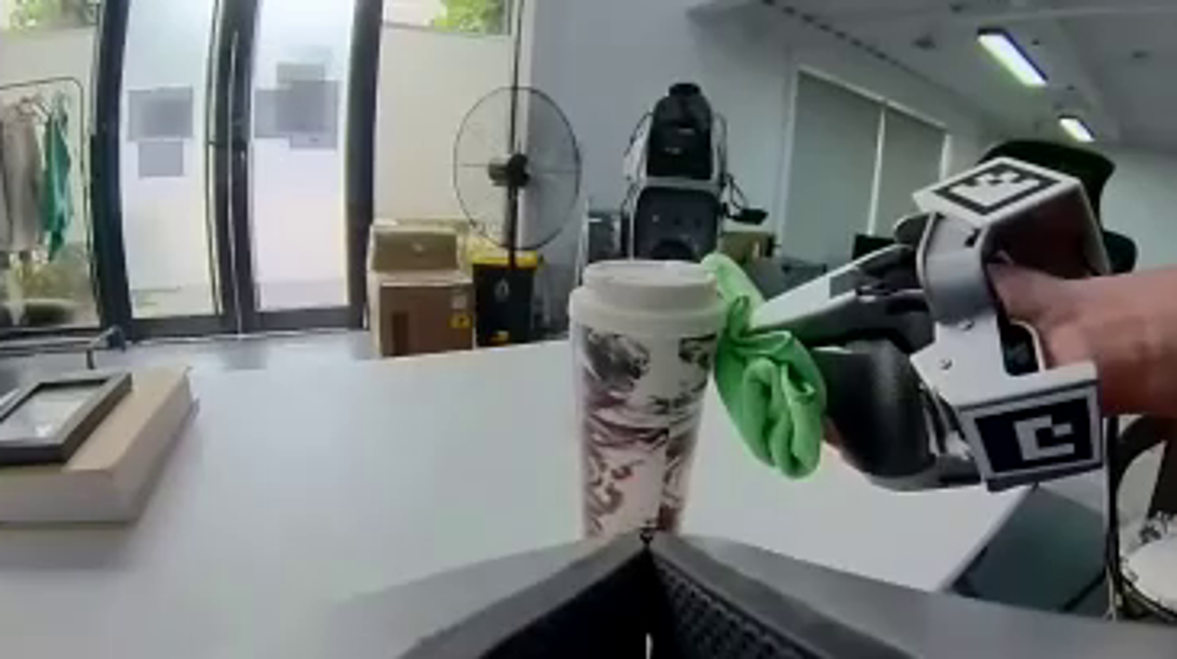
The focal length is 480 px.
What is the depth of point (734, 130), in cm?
378.2
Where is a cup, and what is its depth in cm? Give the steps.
Pixel: (641, 397)
Opposite edges: (577, 398), (705, 398)
Size in the image = 705 - 577 = 128 px
Real size: about 7.2 cm
Distance from the camera = focal length * real size / size in the image = 480 * 7.2 / 128 = 27.0 cm
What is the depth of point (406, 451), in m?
0.408
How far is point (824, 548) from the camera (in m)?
0.319
